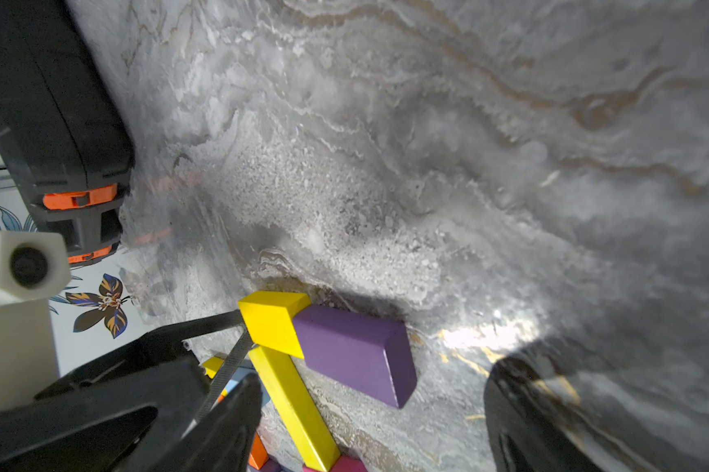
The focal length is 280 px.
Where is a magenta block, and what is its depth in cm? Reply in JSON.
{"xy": [345, 465], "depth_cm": 18.1}
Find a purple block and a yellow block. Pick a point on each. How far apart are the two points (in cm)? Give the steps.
Purple block: at (354, 346), depth: about 11.5 cm
Yellow block: at (275, 368), depth: about 17.9 cm
Gap in the image plane: about 6.8 cm
Depth gap = 17.9 - 11.5 = 6.4 cm
Total distance = sqrt(gap in the image plane^2 + depth gap^2) = sqrt(6.8^2 + 6.4^2) = 9.3 cm
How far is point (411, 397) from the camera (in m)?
0.126
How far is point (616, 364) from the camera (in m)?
0.072
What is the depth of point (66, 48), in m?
0.240
